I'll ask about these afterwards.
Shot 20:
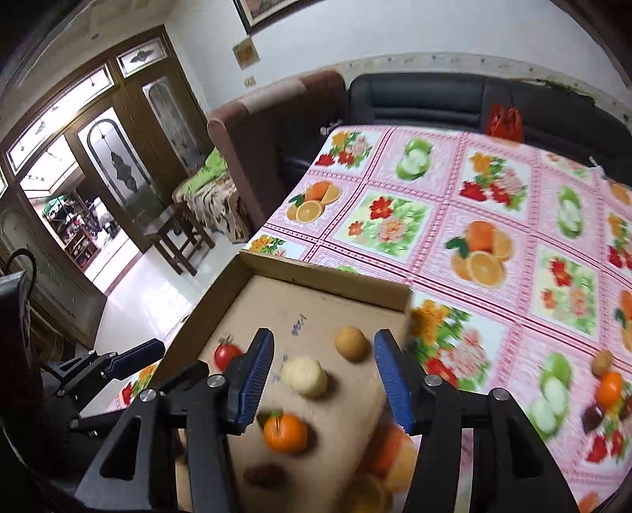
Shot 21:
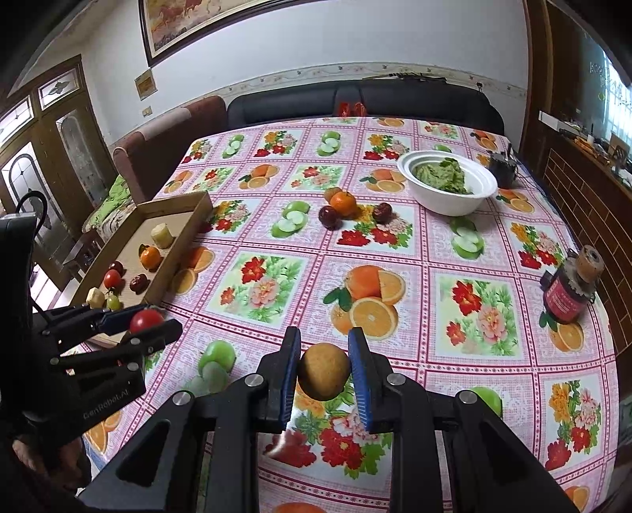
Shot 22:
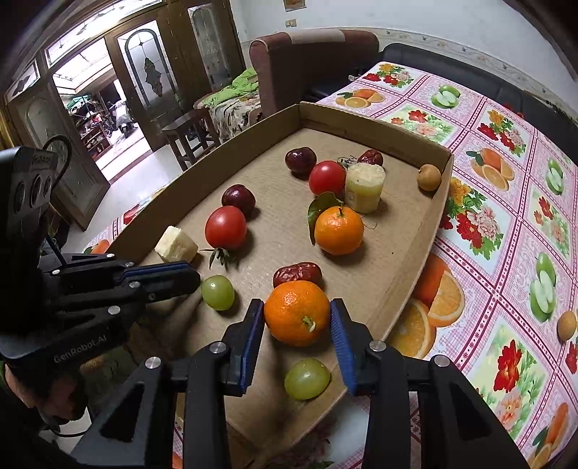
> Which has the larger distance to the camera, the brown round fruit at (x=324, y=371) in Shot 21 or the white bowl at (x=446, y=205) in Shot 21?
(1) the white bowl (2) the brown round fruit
(1)
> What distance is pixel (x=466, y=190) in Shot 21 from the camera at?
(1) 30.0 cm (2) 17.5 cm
(1)
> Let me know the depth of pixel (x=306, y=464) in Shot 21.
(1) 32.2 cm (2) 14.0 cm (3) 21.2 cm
(2)
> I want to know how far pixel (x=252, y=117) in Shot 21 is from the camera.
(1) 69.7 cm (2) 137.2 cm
(2)
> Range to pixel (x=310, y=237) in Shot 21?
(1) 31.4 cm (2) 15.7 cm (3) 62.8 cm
(1)
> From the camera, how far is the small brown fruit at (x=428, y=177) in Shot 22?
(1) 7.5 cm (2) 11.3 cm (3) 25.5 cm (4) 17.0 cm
(4)
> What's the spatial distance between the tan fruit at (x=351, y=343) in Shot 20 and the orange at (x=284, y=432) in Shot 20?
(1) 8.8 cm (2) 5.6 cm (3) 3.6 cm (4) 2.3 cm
(1)
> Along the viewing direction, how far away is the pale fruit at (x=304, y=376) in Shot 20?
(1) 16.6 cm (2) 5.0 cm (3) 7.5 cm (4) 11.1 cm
(1)
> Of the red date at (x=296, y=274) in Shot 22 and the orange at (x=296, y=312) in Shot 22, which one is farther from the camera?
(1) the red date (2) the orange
(1)
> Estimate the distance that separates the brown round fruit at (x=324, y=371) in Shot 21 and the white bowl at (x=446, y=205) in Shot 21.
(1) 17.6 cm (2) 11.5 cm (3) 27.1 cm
(3)
